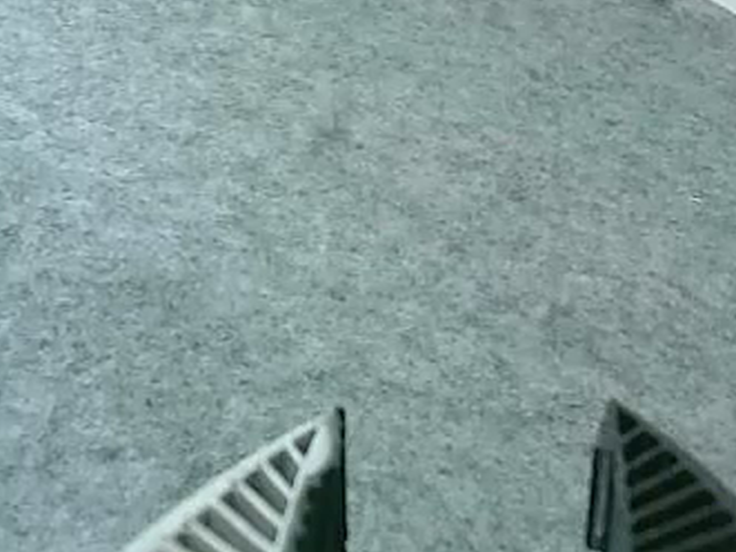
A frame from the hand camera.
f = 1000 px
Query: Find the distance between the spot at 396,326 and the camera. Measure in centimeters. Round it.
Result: It's 26 cm away.
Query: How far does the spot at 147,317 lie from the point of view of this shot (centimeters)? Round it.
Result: Around 25 cm.
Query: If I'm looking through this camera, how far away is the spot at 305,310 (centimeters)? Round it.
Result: Estimated at 26 cm.
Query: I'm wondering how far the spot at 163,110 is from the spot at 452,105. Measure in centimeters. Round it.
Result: roughly 9 cm
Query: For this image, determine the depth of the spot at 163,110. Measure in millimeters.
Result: It's roughly 301 mm from the lens.
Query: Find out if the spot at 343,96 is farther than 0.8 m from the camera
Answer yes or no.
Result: No.
